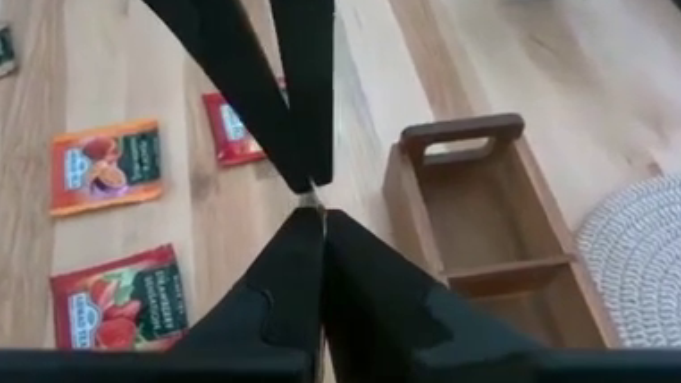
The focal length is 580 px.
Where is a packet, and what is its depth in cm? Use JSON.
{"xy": [120, 301], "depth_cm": 33.8}
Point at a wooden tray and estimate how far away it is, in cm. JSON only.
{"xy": [481, 231], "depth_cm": 35.1}
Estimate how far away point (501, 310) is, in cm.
31.9
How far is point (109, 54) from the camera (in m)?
0.47
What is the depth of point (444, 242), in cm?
34.9
